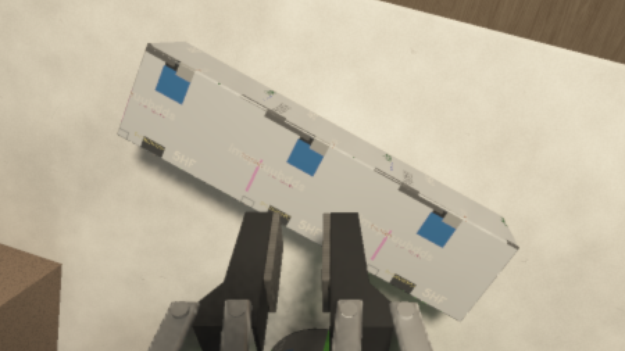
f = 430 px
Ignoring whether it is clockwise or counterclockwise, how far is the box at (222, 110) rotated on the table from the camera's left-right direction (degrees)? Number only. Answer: 27
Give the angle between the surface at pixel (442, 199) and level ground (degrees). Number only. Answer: 89
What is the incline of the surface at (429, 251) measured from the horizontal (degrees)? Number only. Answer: 0
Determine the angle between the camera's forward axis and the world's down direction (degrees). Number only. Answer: 22
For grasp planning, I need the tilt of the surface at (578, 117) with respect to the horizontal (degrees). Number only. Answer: 0
